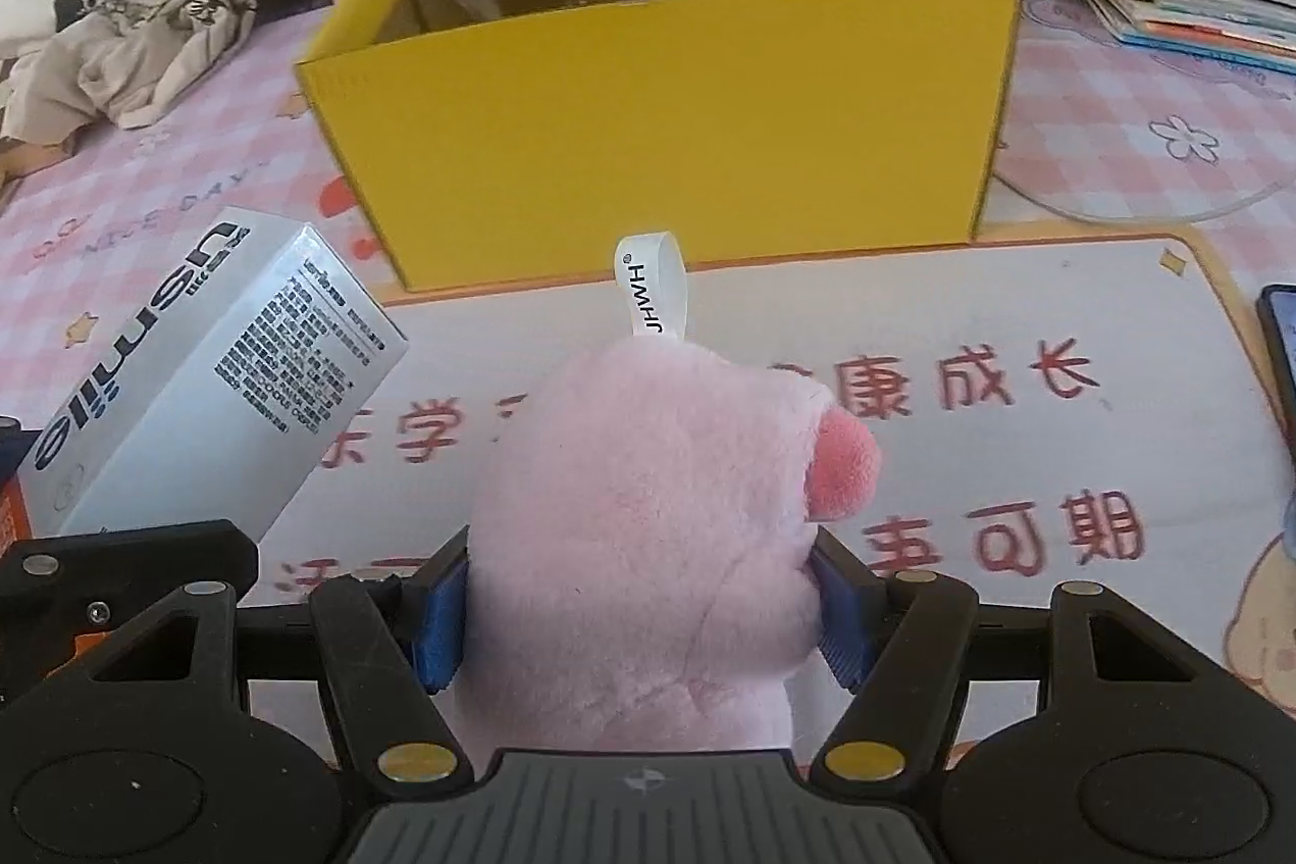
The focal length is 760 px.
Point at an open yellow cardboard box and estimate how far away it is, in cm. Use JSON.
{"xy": [666, 141], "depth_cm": 24.5}
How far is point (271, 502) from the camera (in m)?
0.141
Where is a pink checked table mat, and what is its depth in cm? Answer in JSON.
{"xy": [1125, 90], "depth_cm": 34.6}
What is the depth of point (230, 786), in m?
0.047
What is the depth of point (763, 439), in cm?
11.2
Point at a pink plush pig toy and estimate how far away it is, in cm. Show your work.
Location: (656, 549)
Edge pixels: (471, 514), (818, 620)
Size in pixels = √((818 - 471)² + (620 - 514)²) = 363 px
Real size ≈ 5.7 cm
Depth = focal length × real size / size in pixels = 760 × 5.7 / 363 = 11.9 cm
